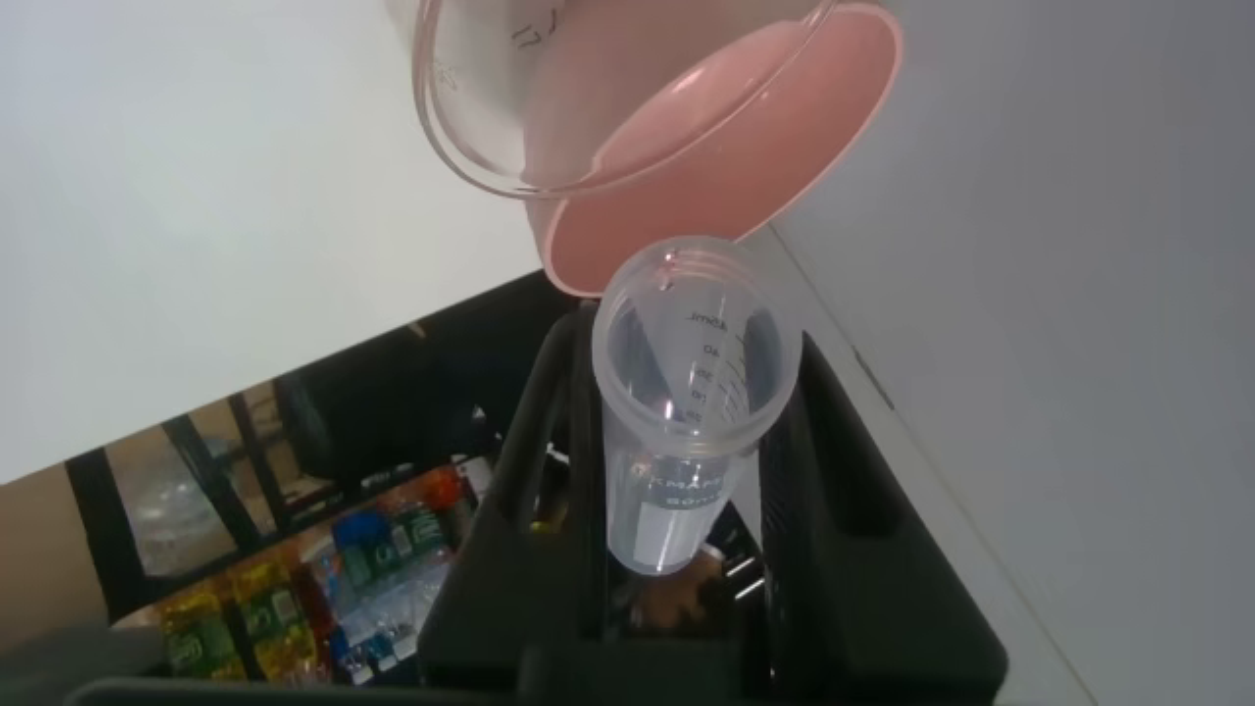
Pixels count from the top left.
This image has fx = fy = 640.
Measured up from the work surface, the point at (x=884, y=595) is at 18.8 cm.
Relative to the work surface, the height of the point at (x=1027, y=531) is 28.2 cm.
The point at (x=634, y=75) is 6.1 cm above the work surface.
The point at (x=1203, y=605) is 32.4 cm above the work surface.
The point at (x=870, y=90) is 6.8 cm above the work surface.
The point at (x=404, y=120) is 0.0 cm above the work surface.
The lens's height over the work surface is 16.8 cm.
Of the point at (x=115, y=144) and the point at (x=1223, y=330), the point at (x=115, y=144) is lower.
